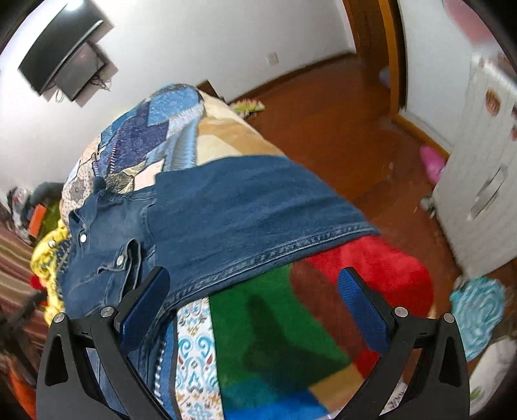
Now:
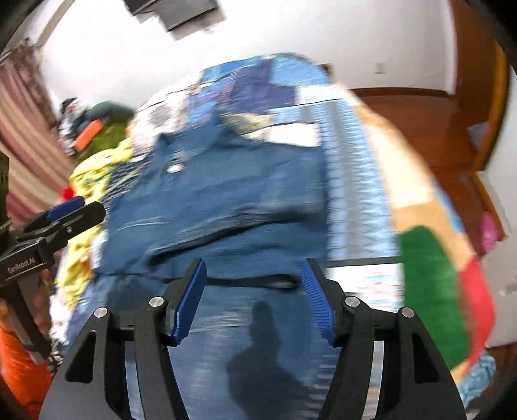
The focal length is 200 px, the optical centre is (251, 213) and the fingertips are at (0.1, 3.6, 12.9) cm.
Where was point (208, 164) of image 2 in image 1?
[99, 228]
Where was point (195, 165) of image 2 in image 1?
[93, 231]
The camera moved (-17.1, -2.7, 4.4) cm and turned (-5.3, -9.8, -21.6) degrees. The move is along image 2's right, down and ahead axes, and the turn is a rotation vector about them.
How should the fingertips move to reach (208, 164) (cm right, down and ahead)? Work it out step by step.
Same point in image 1: (99, 228)
Lens distortion: too large to triangulate
Depth by eye ≈ 33.0 cm
Right of the camera ≈ -7.4 cm
Down from the camera ≈ -8.4 cm
From the fingertips = (right, down, depth) - fingertips = (-7.4, -8.4, 33.0) - (0.1, 3.6, 12.9) = (-7.5, -12.0, 20.1) cm
Is that point where the fingertips would close? no
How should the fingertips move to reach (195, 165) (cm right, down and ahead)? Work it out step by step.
Same point in image 1: (93, 231)
Lens distortion: too large to triangulate
Depth by eye ≈ 33.8 cm
Right of the camera ≈ -9.9 cm
Down from the camera ≈ -8.5 cm
From the fingertips = (right, down, depth) - fingertips = (-9.9, -8.5, 33.8) - (0.1, 3.6, 12.9) = (-10.0, -12.1, 20.9) cm
Is that point where the fingertips would close? no
